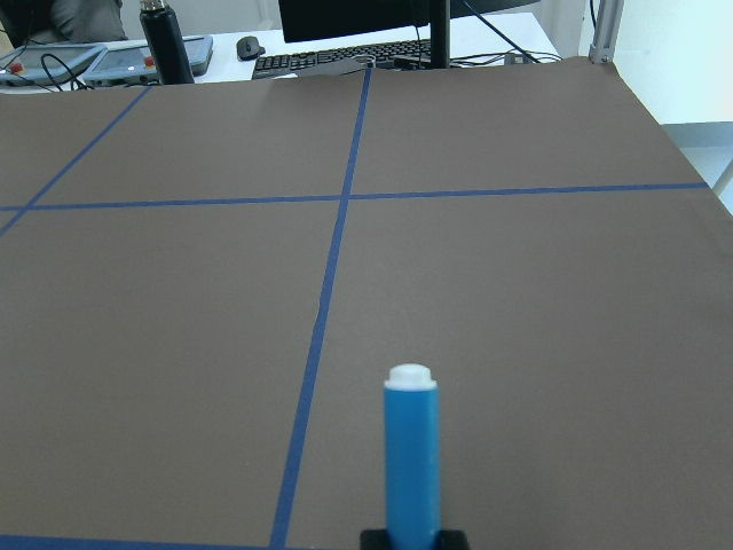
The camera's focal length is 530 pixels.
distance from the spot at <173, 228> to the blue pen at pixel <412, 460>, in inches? 18.6
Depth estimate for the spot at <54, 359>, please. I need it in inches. 17.2
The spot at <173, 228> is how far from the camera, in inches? 22.4
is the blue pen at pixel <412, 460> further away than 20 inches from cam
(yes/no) no
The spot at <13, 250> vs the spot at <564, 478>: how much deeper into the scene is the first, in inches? 8.2
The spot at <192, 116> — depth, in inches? 30.9
